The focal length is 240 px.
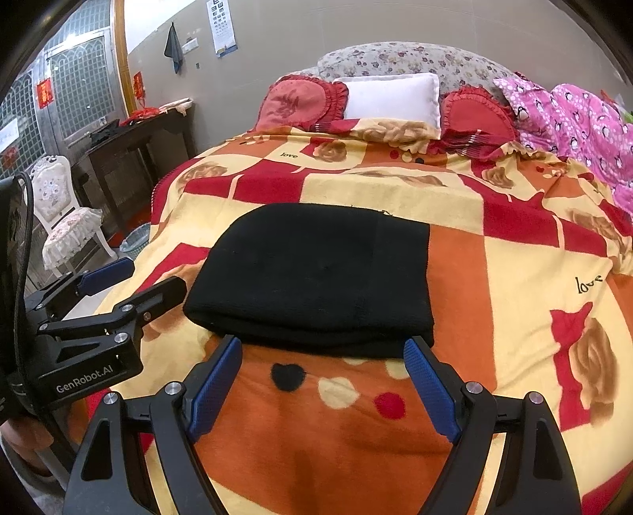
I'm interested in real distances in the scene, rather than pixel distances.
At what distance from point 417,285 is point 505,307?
0.120 metres

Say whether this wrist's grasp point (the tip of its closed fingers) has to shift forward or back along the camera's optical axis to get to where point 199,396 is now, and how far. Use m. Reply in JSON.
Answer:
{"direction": "back", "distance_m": 0.064}

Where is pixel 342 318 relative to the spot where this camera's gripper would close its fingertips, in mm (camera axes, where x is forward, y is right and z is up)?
(30, 13, 6)

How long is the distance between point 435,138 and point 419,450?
771 mm

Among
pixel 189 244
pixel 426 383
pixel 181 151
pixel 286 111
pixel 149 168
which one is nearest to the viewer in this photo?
pixel 426 383

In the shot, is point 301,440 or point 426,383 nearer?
point 426,383

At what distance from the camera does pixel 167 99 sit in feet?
4.411

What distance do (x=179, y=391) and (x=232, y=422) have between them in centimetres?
12.0

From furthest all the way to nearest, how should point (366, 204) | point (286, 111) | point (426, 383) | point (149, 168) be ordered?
point (149, 168), point (286, 111), point (366, 204), point (426, 383)

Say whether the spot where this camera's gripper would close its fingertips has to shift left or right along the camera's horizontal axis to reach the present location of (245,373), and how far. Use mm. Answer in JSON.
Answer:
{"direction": "left", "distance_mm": 63}

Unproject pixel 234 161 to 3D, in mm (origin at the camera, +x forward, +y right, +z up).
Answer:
(625, -250, 324)

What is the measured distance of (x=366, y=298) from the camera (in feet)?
0.565

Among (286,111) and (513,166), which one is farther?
(286,111)

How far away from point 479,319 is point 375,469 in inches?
6.42

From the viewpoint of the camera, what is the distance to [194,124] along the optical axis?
146.3 centimetres

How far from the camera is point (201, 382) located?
0.072 m

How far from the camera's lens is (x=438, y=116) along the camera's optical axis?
2.010 feet

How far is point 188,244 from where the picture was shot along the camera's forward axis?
33.7 centimetres

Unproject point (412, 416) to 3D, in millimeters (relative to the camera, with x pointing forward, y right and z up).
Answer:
(144, 65, -103)

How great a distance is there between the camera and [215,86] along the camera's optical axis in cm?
119.7

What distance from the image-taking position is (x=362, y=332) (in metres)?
0.161

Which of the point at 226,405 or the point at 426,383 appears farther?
the point at 226,405

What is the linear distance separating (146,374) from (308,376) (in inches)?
6.74

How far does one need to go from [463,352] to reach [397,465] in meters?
0.109

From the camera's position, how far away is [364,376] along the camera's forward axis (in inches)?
6.94

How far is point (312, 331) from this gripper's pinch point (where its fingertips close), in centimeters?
4.1

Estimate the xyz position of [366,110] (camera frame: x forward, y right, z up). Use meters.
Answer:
(0.665, 0.150, 0.534)
